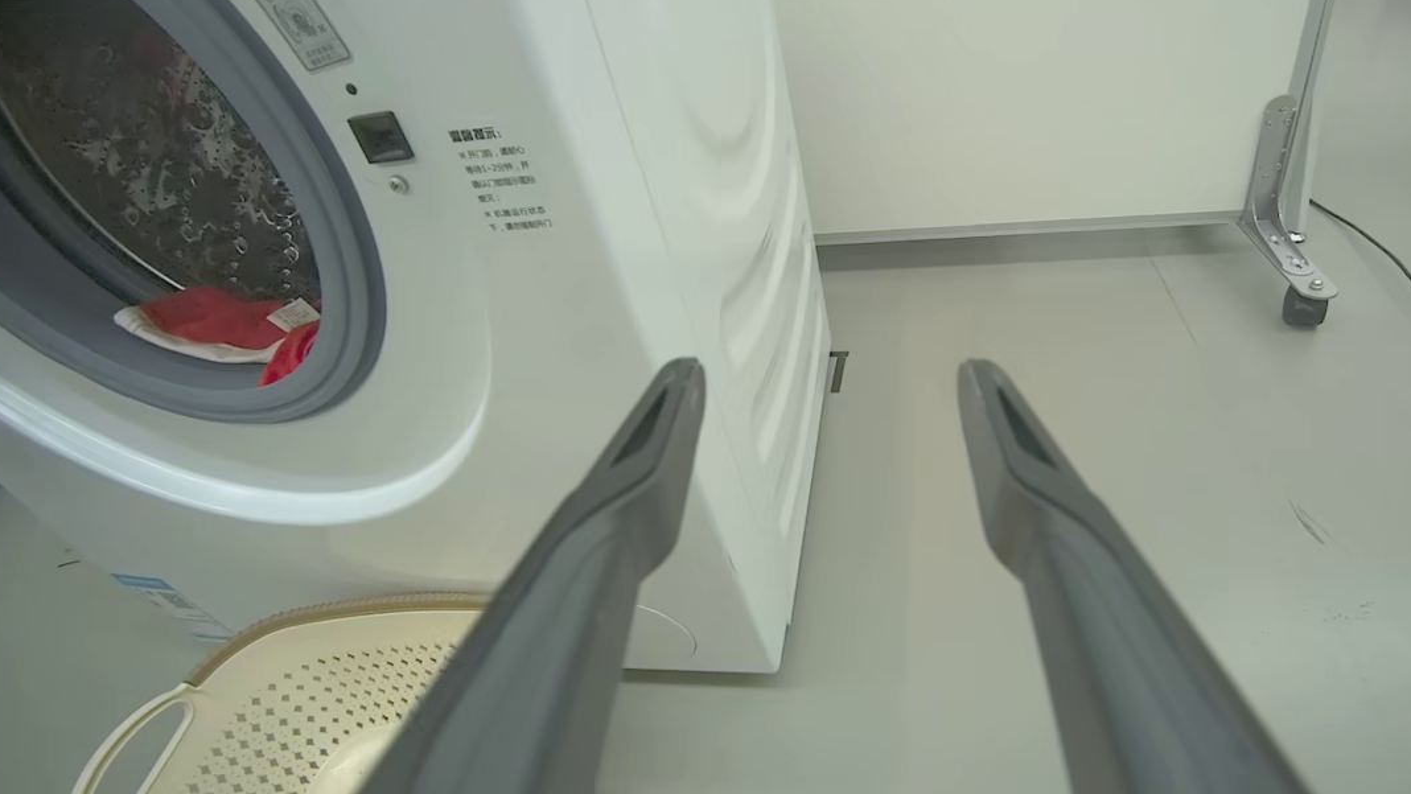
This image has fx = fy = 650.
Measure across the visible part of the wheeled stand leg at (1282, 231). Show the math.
True span ≈ 23.9 cm
Opposite edges: (1261, 126), (1303, 327)
Apparent span = √((1303 - 1261)² + (327 - 126)²) = 205 px
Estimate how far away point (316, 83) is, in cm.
25.5
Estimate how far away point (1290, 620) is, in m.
0.453
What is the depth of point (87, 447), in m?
0.417
